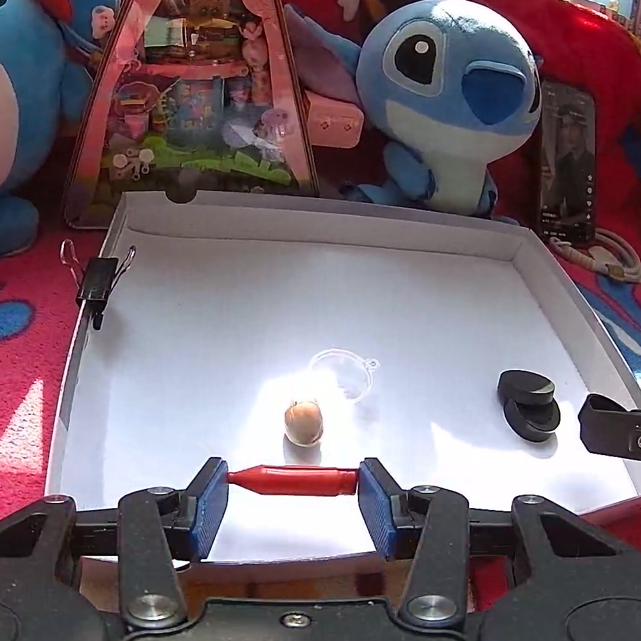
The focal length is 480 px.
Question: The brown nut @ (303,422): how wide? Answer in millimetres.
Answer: 17mm

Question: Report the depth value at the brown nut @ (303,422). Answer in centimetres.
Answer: 20.5cm

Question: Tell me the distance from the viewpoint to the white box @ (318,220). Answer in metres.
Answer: 0.311m

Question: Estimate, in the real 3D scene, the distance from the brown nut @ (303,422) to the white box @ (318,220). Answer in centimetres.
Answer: 16.0cm

